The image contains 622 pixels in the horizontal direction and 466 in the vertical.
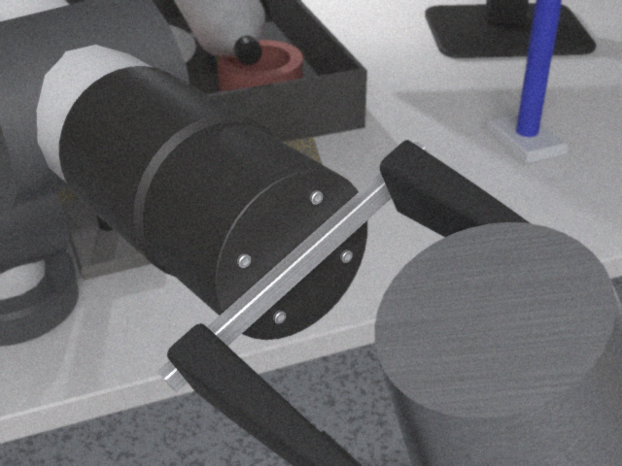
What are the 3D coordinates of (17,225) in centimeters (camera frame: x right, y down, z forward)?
(-23.6, -0.6, 71.3)

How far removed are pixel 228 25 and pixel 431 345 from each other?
0.870 metres

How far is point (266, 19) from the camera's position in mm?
1313

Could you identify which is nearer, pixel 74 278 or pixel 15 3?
pixel 15 3

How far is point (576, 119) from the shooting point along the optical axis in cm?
107.4

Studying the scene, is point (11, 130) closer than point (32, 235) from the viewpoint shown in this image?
Yes

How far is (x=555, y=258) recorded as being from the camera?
211 mm

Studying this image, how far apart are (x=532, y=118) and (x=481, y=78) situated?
189mm

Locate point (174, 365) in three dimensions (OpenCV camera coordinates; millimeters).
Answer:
(-45, 44, 293)

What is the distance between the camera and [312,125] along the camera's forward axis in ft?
3.380

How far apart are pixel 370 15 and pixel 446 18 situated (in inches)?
4.54

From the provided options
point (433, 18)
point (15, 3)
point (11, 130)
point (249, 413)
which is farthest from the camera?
point (433, 18)

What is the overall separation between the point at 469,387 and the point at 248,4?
0.908 meters

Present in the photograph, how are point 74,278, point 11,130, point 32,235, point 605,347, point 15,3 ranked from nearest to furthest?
1. point 605,347
2. point 11,130
3. point 15,3
4. point 32,235
5. point 74,278

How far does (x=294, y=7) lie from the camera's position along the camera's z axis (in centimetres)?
119.7

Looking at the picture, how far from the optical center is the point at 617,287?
190.0 cm

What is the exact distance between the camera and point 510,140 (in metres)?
1.006

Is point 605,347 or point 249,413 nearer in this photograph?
point 605,347

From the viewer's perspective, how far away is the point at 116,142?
351 mm

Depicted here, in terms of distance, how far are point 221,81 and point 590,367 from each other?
94.2cm

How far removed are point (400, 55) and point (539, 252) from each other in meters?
1.039

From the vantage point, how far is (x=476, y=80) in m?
1.161

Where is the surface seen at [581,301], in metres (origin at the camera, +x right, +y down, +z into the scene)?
(0.061, 0.015, 0.200)
